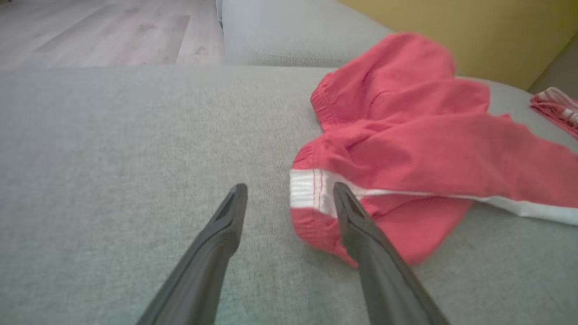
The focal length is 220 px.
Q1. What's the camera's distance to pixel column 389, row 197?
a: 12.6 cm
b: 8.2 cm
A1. a

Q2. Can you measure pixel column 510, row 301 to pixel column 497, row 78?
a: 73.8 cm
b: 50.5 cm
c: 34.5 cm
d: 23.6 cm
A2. a

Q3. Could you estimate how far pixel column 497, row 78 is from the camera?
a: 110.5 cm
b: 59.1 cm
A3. b

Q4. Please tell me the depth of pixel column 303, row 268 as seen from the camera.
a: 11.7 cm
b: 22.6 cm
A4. a

